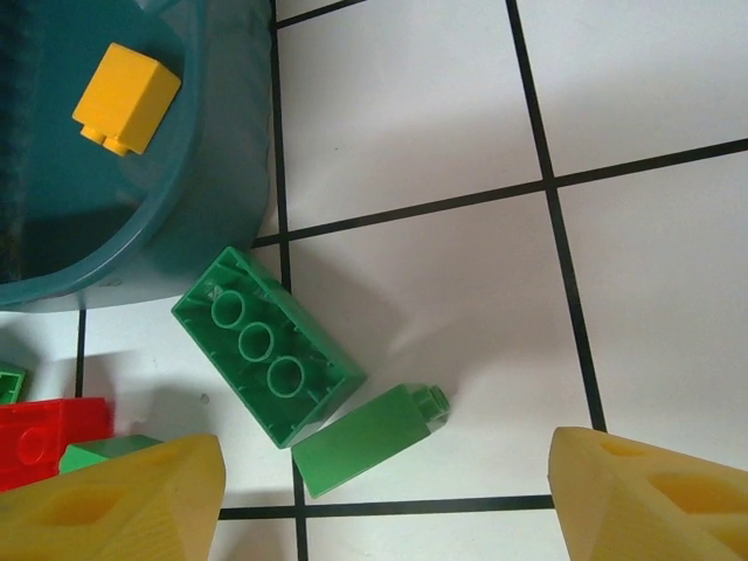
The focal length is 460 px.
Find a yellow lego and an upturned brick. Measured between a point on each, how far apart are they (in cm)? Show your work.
Yellow lego: pixel (126, 97), depth ≈ 19.6 cm
Upturned brick: pixel (267, 346), depth ≈ 16.0 cm
Difference across the image ≈ 12.3 cm
Depth difference = 19.6 - 16.0 = 3.6 cm
Distance = √(difference across the image² + depth difference²) = √(12.3² + 3.6²) = 12.8 cm
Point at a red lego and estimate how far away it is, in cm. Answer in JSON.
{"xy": [48, 431], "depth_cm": 16.7}
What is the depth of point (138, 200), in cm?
20.3
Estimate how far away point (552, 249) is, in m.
0.152
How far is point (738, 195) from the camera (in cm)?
14.0
